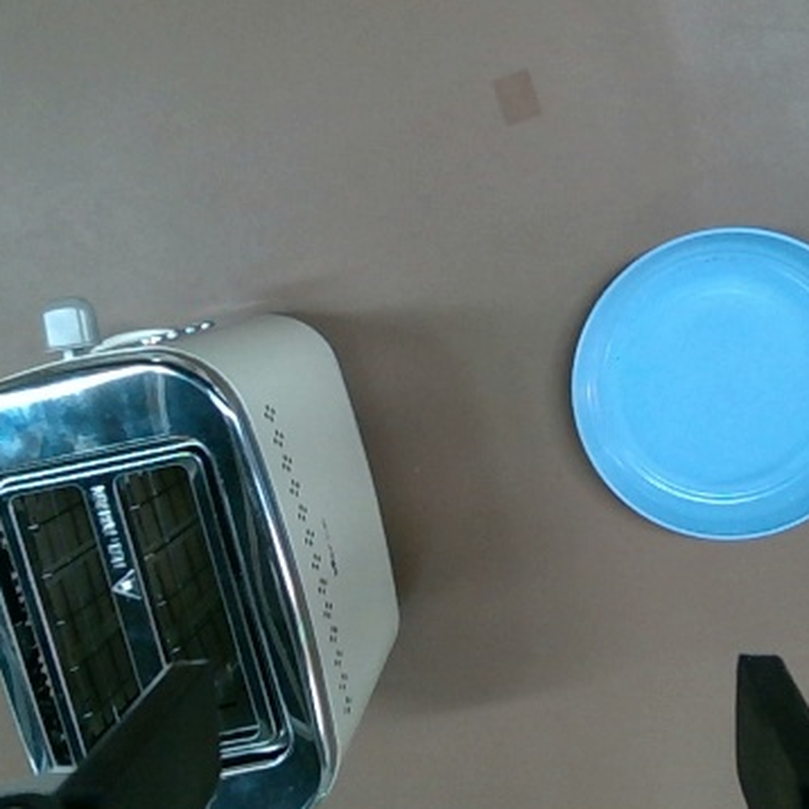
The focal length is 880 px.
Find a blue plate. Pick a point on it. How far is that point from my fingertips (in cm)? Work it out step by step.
Where the fingertips would meet: pixel (483, 675), depth ≈ 16.4 cm
Blue plate: pixel (728, 373), depth ≈ 56.4 cm
Ahead = object depth − fingertip depth = 56.4 − 16.4 = 40.0 cm
Right of the fingertips ≈ 13.3 cm
Down from the fingertips ≈ -4.3 cm
Total distance = √(ahead² + right² + down²) = √(40.0² + 13.3² + (-4.3)²) = 42.4 cm
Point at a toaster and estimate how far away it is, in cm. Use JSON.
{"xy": [161, 493], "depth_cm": 42.9}
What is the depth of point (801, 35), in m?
0.543
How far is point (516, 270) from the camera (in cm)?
56.8
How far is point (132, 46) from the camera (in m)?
0.557
